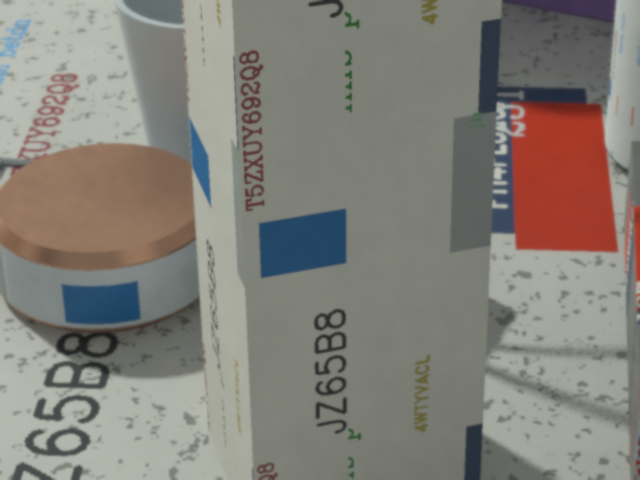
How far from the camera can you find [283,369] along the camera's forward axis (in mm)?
518

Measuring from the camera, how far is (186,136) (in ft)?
2.36

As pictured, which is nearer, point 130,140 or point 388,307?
point 388,307

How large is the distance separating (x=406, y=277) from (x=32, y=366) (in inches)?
7.10

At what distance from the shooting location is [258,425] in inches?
20.73

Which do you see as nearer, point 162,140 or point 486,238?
point 486,238

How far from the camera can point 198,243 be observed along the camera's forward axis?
0.56 m

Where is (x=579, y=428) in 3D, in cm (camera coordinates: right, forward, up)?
(8.7, 60.4, -6.3)

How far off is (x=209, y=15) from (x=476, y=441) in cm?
16.1

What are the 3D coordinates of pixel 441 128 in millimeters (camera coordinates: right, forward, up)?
(33, 490, 30)

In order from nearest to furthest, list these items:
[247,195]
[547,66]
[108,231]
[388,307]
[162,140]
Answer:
[247,195] < [388,307] < [108,231] < [162,140] < [547,66]

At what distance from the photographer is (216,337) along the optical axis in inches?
21.99

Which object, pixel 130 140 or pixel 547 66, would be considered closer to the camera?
pixel 130 140

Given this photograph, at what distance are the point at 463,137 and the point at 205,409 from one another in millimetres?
169

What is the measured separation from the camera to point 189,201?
2.173ft

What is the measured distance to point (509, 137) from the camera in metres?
0.77

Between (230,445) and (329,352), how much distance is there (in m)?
0.07

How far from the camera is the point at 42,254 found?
63.8 centimetres

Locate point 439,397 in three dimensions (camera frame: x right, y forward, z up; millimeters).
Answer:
(36, 541, -47)

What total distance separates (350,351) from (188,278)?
145 millimetres

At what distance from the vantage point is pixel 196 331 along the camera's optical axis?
25.74 inches

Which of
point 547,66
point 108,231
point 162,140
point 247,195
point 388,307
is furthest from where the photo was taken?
point 547,66

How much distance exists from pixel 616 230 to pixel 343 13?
27.3 centimetres
